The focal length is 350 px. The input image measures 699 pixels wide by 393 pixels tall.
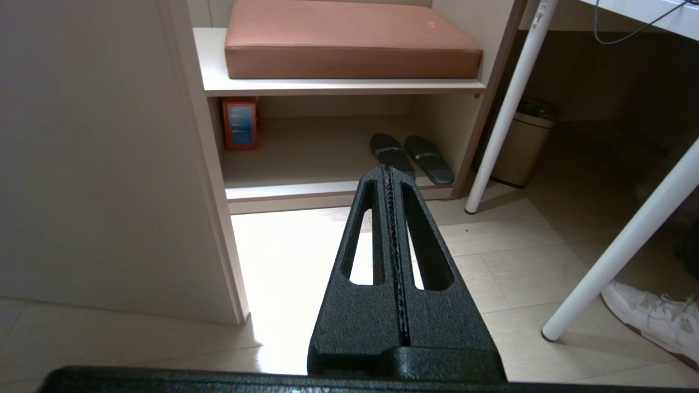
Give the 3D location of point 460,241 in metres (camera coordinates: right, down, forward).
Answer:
(0.355, 0.143, 1.126)

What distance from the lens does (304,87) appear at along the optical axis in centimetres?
91.3

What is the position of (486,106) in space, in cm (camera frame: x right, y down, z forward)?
(41.2, -27.1, 106.0)

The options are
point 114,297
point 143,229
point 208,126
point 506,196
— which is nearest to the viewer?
point 208,126

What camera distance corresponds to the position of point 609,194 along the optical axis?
1.337 meters

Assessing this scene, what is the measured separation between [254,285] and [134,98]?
0.605 m

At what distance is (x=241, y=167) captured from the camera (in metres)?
1.237

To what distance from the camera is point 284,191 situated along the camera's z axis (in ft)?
3.826

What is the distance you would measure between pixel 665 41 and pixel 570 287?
1.421 m

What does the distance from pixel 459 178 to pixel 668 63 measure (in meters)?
1.307

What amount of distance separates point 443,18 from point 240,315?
108.9 centimetres

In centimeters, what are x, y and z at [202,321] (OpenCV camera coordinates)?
(-36.1, 30.7, 86.2)

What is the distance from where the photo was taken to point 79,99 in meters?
0.491

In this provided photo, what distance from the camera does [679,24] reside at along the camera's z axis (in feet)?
1.726

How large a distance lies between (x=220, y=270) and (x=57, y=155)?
334 millimetres

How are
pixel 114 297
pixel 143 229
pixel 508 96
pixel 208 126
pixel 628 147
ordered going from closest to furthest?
pixel 208 126 < pixel 143 229 < pixel 114 297 < pixel 508 96 < pixel 628 147

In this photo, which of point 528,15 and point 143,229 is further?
point 528,15

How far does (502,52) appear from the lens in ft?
3.133

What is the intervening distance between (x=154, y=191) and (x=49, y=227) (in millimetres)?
262

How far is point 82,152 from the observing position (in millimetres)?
549

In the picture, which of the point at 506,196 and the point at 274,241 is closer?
the point at 274,241

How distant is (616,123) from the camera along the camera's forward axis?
1780mm

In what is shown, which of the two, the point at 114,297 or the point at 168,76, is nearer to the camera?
the point at 168,76
